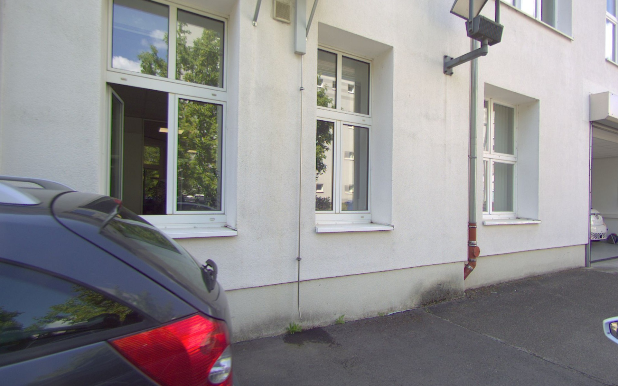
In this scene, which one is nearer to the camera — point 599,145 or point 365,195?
point 365,195

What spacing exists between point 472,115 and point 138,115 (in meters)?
6.95

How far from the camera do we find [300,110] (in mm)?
3454

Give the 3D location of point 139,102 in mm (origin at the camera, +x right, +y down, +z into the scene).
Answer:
(-3449, -1785, 6350)

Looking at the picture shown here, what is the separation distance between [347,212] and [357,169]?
2.68 feet

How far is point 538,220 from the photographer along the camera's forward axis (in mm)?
6280

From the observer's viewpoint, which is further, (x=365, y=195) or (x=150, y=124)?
(x=150, y=124)

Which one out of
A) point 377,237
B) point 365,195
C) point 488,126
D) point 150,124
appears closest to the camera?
point 377,237

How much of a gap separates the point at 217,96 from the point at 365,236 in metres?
2.32

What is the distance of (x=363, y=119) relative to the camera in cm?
442

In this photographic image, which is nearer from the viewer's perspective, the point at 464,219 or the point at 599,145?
the point at 464,219

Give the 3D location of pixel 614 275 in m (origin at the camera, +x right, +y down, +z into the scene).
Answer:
(5.81, 1.48, 6.08)

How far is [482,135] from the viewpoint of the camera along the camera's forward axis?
610cm

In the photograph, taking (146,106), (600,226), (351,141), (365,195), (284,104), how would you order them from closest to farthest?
(284,104) → (365,195) → (351,141) → (146,106) → (600,226)

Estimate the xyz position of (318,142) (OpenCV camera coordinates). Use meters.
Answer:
(0.16, -1.14, 7.16)

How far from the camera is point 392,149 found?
418 centimetres

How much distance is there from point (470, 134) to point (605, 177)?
10692mm

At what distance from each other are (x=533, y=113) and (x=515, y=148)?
70 cm

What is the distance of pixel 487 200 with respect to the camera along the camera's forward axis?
21.3 ft

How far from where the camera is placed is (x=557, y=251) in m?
6.75

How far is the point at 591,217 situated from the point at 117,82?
45.2 feet

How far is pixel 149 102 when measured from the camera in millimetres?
6377

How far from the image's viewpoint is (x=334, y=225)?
4.11m
